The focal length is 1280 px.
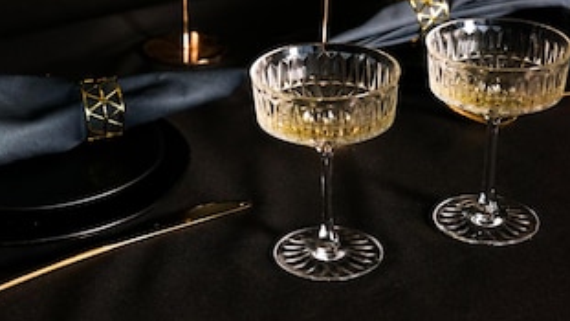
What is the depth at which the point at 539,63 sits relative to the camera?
36.7 inches

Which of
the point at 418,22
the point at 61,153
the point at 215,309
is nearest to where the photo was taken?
the point at 215,309

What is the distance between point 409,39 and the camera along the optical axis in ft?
3.63

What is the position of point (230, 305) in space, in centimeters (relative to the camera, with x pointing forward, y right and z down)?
(78, -3, 9)

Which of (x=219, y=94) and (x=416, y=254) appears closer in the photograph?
(x=416, y=254)

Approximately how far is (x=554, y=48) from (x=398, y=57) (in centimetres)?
19

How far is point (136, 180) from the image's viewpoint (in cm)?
89

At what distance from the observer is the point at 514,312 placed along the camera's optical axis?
2.57 ft

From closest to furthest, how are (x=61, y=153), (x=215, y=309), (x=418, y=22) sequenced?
(x=215, y=309), (x=61, y=153), (x=418, y=22)

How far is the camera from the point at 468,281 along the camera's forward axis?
32.1 inches

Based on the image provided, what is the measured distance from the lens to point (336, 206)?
2.99ft

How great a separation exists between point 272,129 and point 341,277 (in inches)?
4.1

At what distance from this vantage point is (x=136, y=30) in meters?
1.25

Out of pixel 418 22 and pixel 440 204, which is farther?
pixel 418 22

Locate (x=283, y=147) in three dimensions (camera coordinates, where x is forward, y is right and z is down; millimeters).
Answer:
(993, -1, -10)

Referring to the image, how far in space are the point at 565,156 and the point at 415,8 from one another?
203 mm

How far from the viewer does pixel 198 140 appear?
1.01 metres

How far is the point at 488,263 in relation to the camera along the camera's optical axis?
0.84 meters

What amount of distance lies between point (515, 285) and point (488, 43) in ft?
0.67

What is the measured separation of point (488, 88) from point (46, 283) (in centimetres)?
31

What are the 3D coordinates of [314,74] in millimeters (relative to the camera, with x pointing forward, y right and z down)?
(875, 20, -59)

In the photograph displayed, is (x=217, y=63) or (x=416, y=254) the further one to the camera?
(x=217, y=63)

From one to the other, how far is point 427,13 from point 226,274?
38cm
